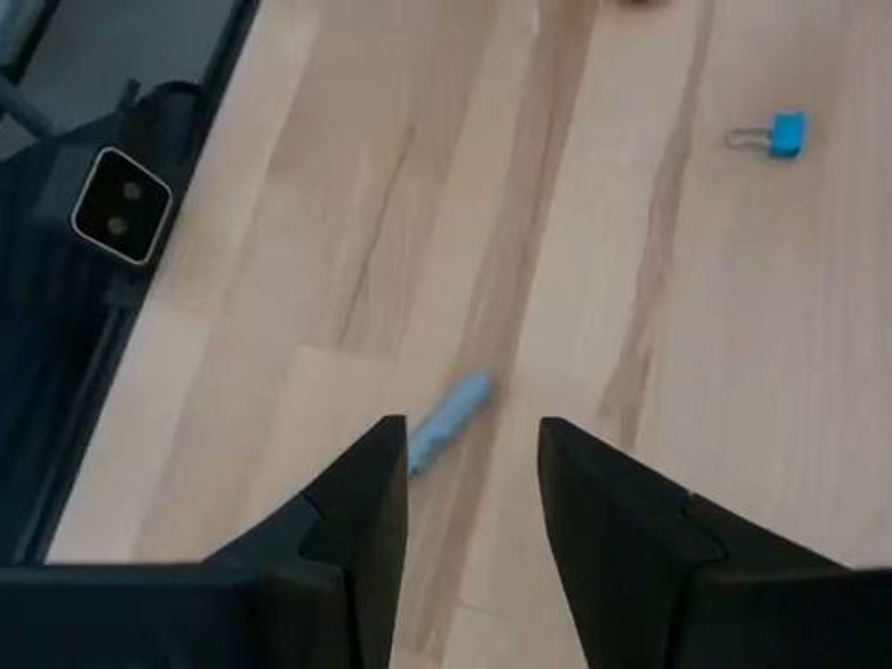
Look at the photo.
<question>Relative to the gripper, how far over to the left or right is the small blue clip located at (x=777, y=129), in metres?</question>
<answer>right 0.124</answer>
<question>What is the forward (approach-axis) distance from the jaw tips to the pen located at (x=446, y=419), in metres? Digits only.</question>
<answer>0.100</answer>
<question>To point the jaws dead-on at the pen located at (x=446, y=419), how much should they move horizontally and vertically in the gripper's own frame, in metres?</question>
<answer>right 0.002, then down 0.049</answer>
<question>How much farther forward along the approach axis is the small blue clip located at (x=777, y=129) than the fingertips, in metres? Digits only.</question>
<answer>0.137</answer>
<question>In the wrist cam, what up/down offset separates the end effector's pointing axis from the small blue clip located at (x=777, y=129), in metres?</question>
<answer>up 0.051</answer>
